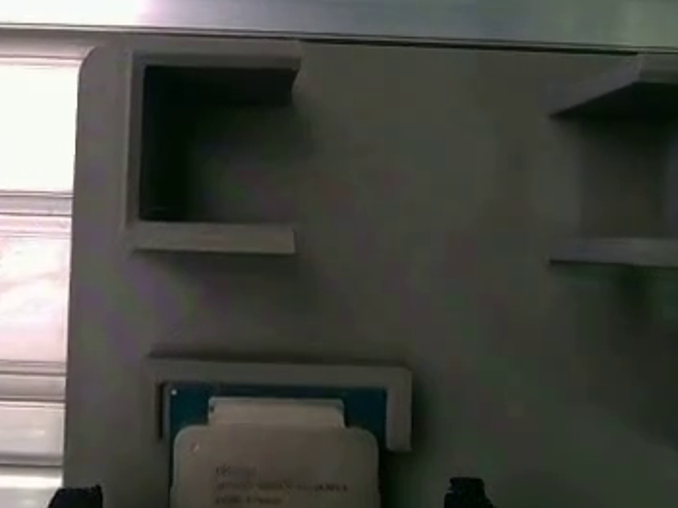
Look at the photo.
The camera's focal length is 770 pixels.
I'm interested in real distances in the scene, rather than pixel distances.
What's the straight distance from the spot at pixel x=271, y=408 over to the spot at pixel x=51, y=82? 91 mm.
How far into the scene is the spot at pixel x=333, y=64, counting from the camera? 176 mm.
Say whether the spot at pixel x=576, y=16 sits closer to the lens than the spot at pixel x=271, y=408 does. Nope.
